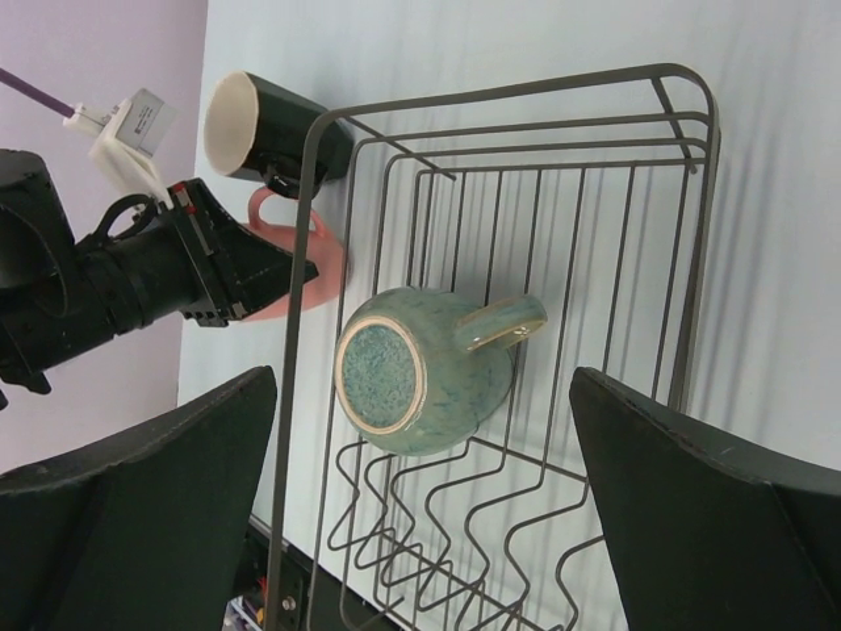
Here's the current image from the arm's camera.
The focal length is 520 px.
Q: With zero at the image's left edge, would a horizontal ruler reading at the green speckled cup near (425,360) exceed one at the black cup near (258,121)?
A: yes
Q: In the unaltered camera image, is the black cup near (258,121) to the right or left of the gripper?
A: left
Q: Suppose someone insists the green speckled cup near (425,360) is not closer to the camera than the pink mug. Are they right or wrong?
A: wrong
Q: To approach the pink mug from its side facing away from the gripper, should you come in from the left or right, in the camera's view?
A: left
